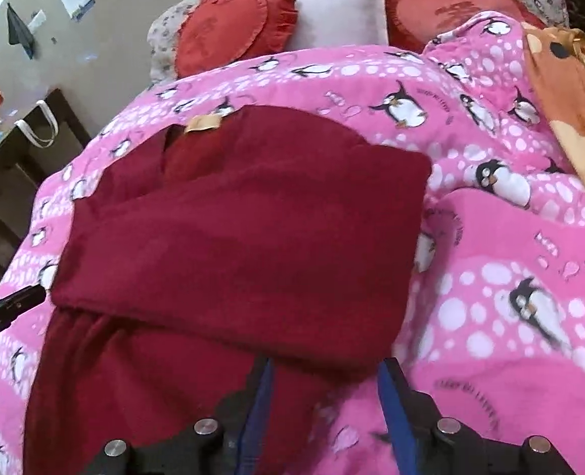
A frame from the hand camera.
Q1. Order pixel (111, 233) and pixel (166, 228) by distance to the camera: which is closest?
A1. That's pixel (166, 228).

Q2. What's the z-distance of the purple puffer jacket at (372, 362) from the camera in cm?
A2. I can't answer that: there isn't a purple puffer jacket in the photo.

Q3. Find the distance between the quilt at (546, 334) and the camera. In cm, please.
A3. Looks like 12.3 centimetres.

